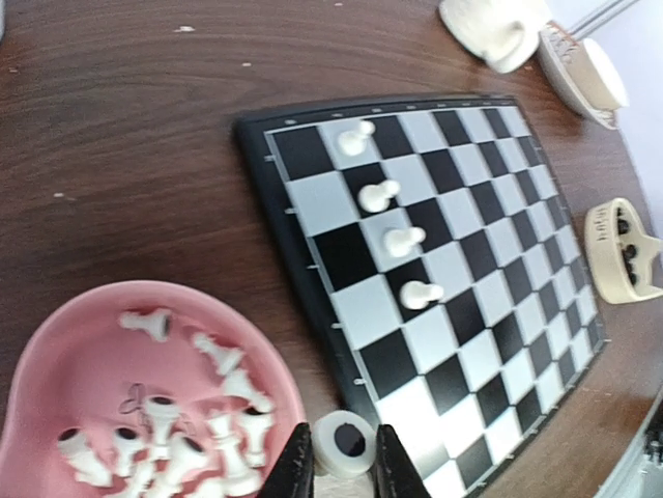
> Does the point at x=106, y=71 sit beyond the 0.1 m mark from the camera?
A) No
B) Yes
B)
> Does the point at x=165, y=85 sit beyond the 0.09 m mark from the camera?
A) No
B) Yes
B)
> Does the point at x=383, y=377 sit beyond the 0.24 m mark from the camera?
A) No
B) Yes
A)
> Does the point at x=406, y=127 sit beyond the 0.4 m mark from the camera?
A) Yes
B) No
B)
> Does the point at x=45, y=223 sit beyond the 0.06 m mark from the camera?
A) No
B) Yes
B)
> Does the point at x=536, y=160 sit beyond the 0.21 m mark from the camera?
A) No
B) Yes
B)
